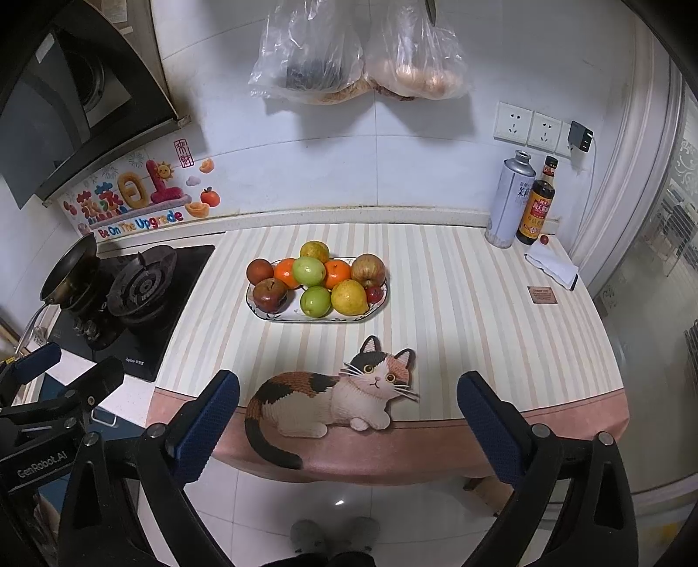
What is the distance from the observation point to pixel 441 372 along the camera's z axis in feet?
1.38

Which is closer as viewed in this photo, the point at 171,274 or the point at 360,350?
the point at 360,350

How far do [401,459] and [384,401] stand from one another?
0.10 meters

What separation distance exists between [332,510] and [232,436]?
81.8 centimetres

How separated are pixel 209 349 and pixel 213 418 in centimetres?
45.3

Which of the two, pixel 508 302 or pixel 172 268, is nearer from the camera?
pixel 508 302

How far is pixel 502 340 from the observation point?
0.44 metres

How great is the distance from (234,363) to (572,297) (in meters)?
0.76

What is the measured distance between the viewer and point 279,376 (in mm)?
439

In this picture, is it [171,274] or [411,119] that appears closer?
[411,119]

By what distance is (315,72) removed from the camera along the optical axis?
0.32m

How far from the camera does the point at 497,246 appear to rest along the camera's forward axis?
0.60 metres

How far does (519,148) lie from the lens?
1.510 feet

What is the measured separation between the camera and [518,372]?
0.40 metres

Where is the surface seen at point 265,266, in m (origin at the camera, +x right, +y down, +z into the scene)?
(-0.160, -0.059, 0.513)

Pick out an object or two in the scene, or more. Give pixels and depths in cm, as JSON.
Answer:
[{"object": "fruits", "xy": [316, 279], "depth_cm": 48.0}, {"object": "stove", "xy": [140, 284], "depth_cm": 58.7}, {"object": "plate", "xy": [279, 315], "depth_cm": 50.4}, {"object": "striped worktop", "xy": [480, 327], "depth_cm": 46.7}]

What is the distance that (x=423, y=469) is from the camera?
1.066 ft

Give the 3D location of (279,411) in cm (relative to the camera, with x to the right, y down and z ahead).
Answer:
(-10.8, 18.5, 39.8)
